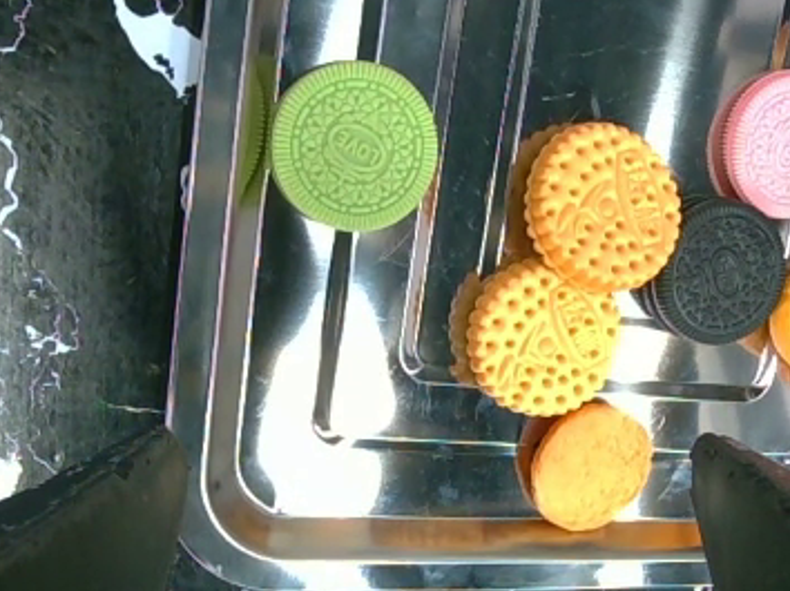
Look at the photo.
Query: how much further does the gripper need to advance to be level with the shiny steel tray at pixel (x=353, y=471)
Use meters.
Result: approx. 0.054 m
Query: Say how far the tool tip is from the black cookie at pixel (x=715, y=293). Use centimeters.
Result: approx. 14.6 cm
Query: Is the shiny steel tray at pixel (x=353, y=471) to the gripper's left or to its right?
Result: left
